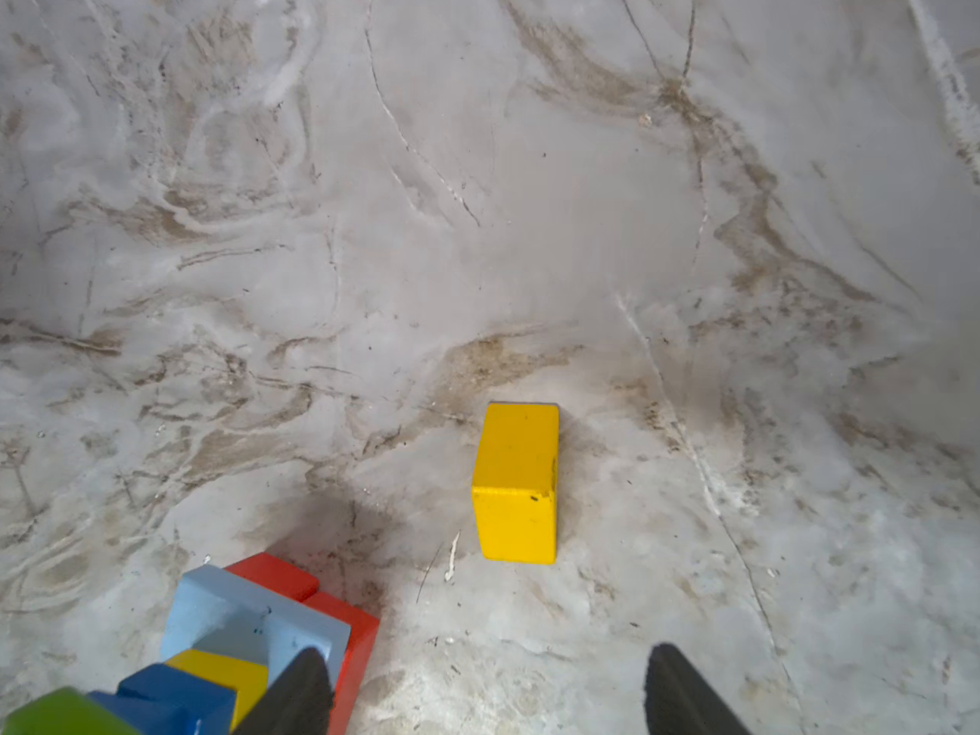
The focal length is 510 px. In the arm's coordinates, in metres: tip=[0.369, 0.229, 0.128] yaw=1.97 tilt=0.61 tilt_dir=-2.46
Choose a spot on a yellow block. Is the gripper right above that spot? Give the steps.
Yellow block: pixel (515, 484)
Spot straight below the gripper: (535, 556)
Error right in the picture ≈ -0.005 m
Error up in the picture ≈ 0.027 m
Picture right, in the arm's axes = (cos(yaw), sin(yaw)) = (cos(1.97), sin(1.97)) = (-0.389, 0.921)
Picture up, in the arm's axes = (-sin(yaw), cos(yaw)) = (-0.921, -0.389)
Move = error right × picture right + error up × picture up = -0.005 × (-0.389, 0.921) + 0.027 × (-0.921, -0.389) = (-0.023, -0.015) m
Goal = tip + move = (0.369, 0.229) + (-0.023, -0.015) = (0.346, 0.214) m
Length of the move = √((-0.023)² + (-0.015)²) = 0.027 m
Lined up (within 0.02 m)? 0.027 ≥ 0.02, so no
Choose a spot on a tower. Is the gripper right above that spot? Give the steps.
Tower: pixel (213, 688)
Spot straight below the gripper: (535, 556)
Error right in the picture ≈ -0.092 m
Error up in the picture ≈ -0.028 m
Picture right, in the arm's axes = (cos(yaw), sin(yaw)) = (cos(1.97), sin(1.97)) = (-0.389, 0.921)
Picture up, in the arm's axes = (-sin(yaw), cos(yaw)) = (-0.921, -0.389)
Move = error right × picture right + error up × picture up = -0.092 × (-0.389, 0.921) + (-0.028) × (-0.921, -0.389) = (0.062, -0.074) m
Goal = tip + move = (0.369, 0.229) + (0.062, -0.074) = (0.431, 0.155) m
Length of the move = √(0.062² + (-0.074)²) = 0.097 m
Lined up (within 0.02 m)? 0.097 ≥ 0.02, so no
